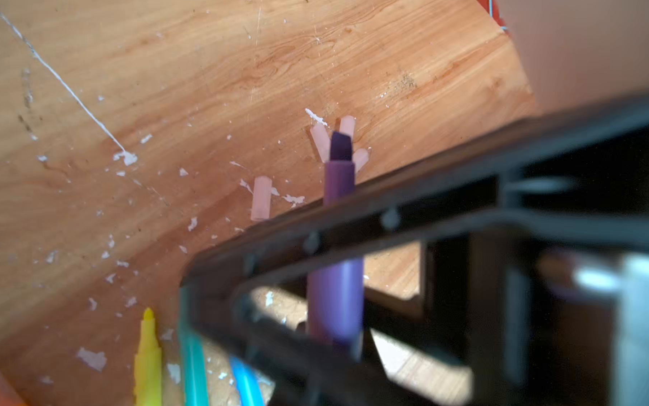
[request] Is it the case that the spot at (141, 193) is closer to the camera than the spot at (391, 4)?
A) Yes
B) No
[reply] A
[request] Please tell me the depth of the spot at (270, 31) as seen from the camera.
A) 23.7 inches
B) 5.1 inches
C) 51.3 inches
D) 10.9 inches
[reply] D
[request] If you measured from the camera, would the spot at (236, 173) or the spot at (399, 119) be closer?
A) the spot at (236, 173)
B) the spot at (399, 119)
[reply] A
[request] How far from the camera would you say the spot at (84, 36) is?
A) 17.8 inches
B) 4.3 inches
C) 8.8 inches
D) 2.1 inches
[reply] C
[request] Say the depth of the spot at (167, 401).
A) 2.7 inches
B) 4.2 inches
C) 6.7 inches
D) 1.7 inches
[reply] C
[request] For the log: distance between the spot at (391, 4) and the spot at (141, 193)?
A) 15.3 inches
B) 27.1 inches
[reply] A
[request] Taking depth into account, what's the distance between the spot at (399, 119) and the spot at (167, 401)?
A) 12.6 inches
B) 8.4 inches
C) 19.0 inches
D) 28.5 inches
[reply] A
